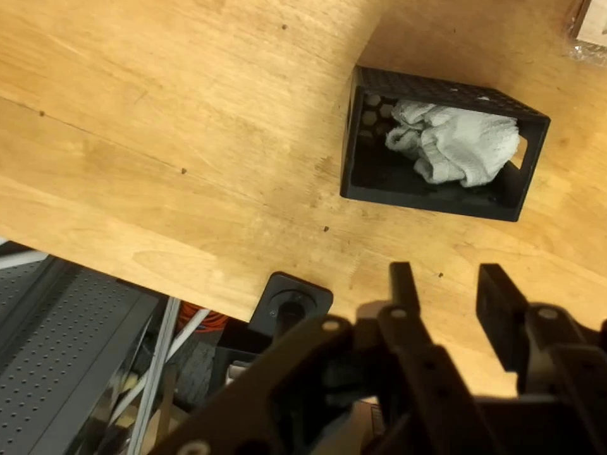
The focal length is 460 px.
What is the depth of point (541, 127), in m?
0.32
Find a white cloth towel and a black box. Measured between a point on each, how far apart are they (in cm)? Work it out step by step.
White cloth towel: pixel (458, 141), depth ≈ 36.1 cm
Black box: pixel (382, 181), depth ≈ 36.8 cm
Gap in the image plane ≈ 6.6 cm
Depth gap = 36.8 - 36.1 = 0.7 cm
Straight-line distance = √(gap in the image plane² + depth gap²) = √(6.6² + 0.7²) = 6.6 cm
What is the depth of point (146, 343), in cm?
144.4
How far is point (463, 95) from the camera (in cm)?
35.2
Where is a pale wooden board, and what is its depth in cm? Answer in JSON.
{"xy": [174, 84], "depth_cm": 42.3}
